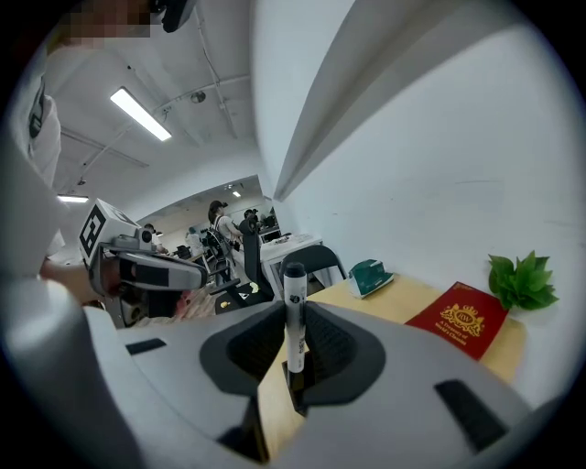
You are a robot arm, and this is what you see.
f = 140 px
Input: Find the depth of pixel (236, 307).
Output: Approx. 106cm.
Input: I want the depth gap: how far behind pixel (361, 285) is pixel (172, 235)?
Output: Approx. 378cm.
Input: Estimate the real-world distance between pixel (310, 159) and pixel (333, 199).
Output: Approx. 37cm.
